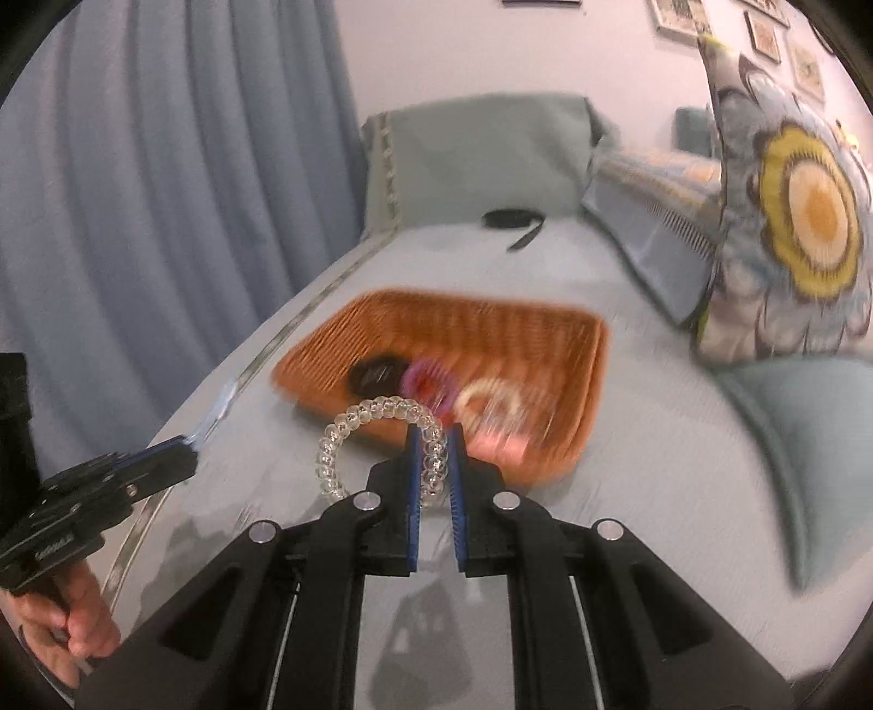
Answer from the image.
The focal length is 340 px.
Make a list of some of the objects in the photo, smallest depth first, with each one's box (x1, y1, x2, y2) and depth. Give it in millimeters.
- black hair tie: [348, 354, 410, 399]; 283 mm
- purple spiral hair tie: [400, 359, 459, 419]; 295 mm
- orange wicker basket: [272, 291, 608, 486]; 319 mm

